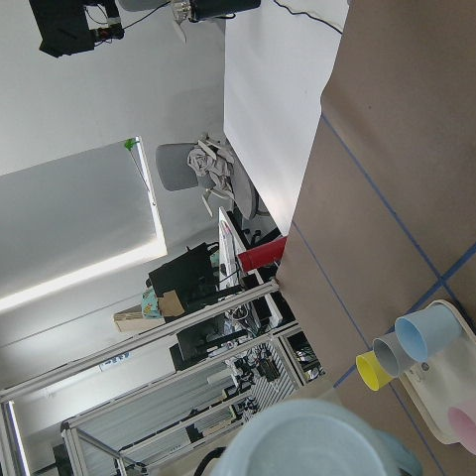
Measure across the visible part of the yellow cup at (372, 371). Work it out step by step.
Actual size ≈ 7.7 cm
Edges: (360, 355), (383, 386)
Size in pixels = √((383 − 360)² + (386 − 355)²) = 39 px
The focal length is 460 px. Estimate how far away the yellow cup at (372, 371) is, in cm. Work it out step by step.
Distance = focal length × actual size ÷ size in pixels = 460 × 7.7 ÷ 39 = 90.8 cm
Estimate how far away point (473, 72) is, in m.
0.552
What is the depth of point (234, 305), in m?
1.535
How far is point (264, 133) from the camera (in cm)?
150.6
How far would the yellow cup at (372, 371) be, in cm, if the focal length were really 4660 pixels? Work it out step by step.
Distance = focal length × actual size ÷ size in pixels = 4660 × 7.7 ÷ 39 = 920.1 cm
